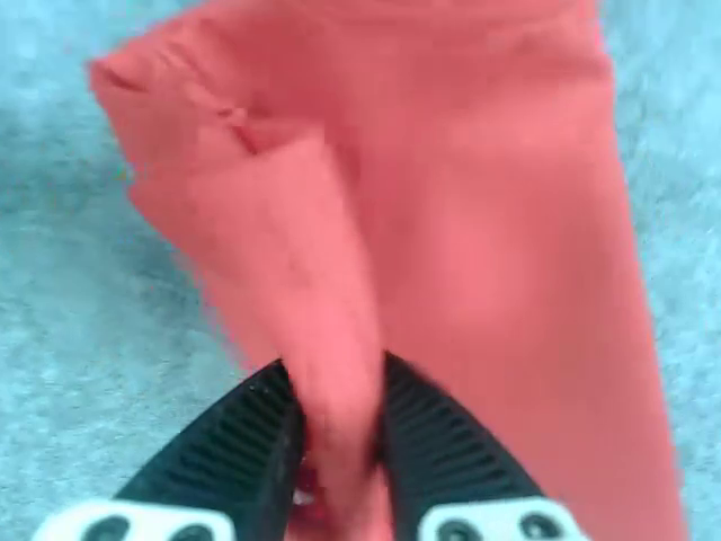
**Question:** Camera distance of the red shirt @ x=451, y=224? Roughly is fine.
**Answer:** 15 cm

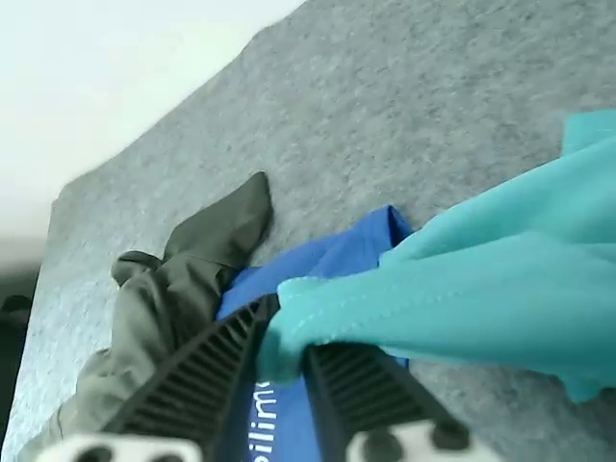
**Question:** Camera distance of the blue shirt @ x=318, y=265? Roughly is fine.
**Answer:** 26 cm

